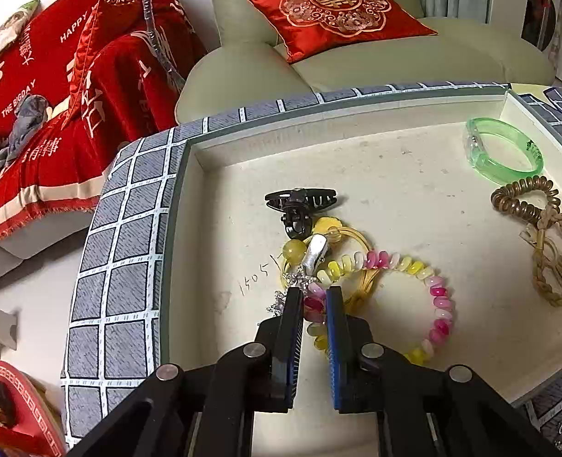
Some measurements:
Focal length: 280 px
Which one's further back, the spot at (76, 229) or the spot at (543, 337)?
the spot at (76, 229)
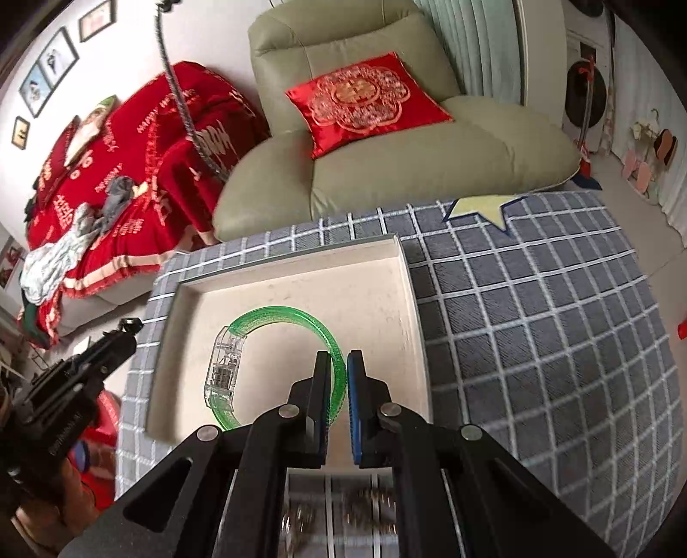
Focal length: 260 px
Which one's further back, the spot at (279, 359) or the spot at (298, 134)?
the spot at (298, 134)
